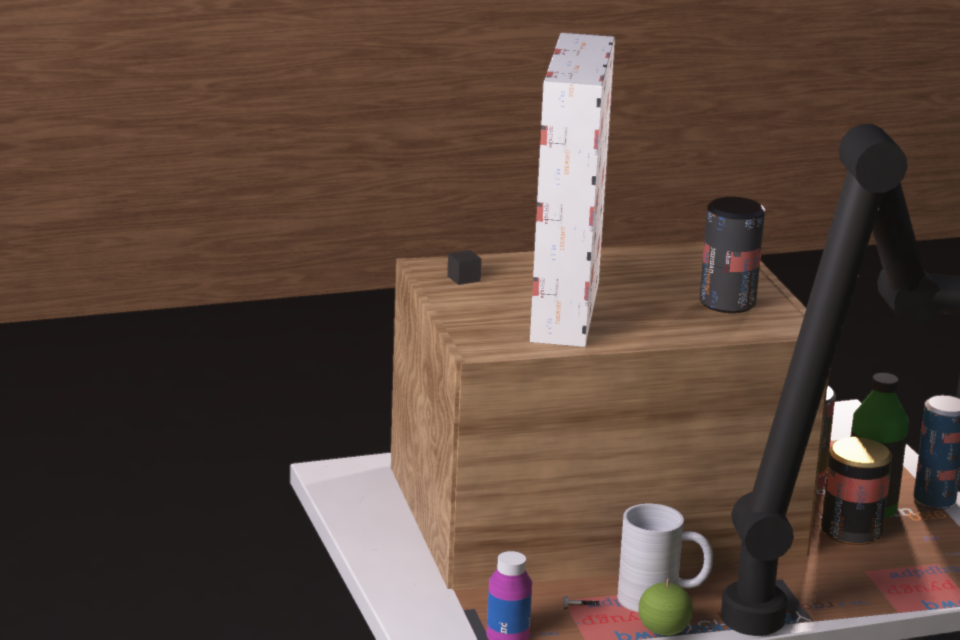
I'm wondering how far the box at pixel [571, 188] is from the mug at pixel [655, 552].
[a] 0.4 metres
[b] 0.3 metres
a
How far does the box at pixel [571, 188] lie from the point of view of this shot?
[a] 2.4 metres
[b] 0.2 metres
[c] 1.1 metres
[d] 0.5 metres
a
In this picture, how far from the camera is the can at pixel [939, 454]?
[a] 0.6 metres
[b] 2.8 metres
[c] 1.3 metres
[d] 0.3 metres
b
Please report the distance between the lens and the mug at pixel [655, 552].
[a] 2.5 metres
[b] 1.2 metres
a
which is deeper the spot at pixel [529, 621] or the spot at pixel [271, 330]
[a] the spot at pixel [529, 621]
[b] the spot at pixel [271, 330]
b
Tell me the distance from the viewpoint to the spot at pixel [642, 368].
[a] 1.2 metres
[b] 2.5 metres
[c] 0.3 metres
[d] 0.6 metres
b
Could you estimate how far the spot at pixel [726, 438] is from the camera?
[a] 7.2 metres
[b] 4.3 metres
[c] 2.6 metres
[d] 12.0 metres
c
